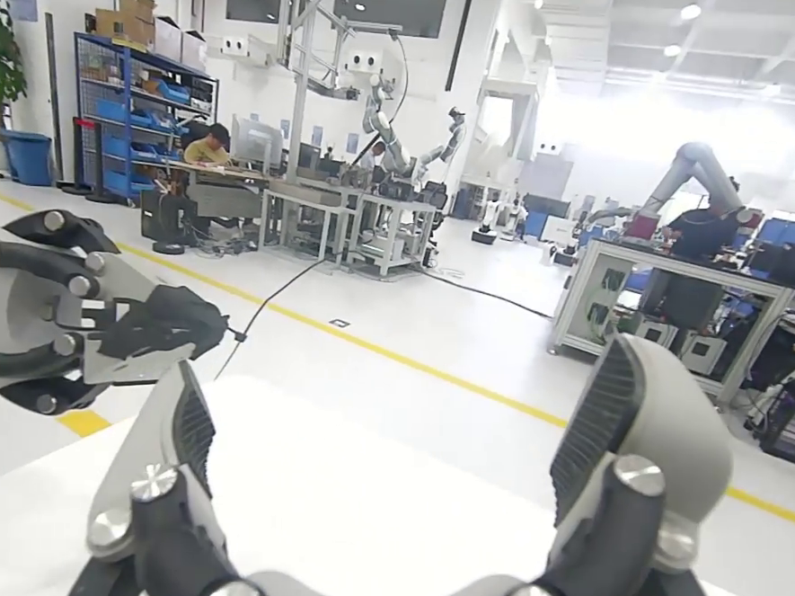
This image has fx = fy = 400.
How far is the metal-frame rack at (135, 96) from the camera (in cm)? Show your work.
Actual size ≈ 155.0 cm
Edges: (107, 190), (153, 53)
Size in the image = √((153 − 107)² + (190 − 53)²) = 145 px
Distance = focal length × actual size ÷ size in the image = 400 × 155.0 ÷ 145 = 427.6 cm
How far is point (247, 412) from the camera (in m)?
0.604
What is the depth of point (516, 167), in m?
6.606
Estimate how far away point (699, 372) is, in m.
2.837
